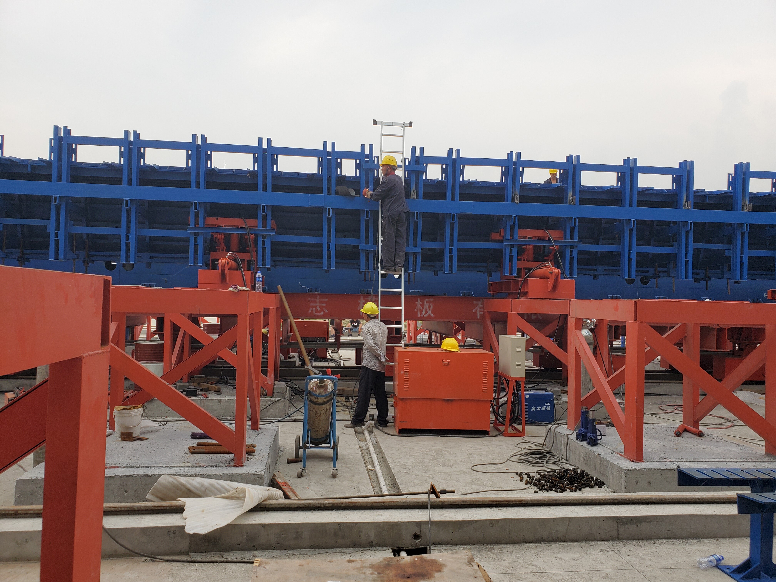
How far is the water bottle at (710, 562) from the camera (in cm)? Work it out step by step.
Edges: (698, 565), (724, 558)
Actual size ~ 17.6 cm
Apparent size = sqrt((724 - 698)**2 + (565 - 558)**2) = 27 px
Focal length ~ 580 px
Distance from the camera = focal length * actual size / apparent size = 580 * 17.6 / 27 = 378.1 cm
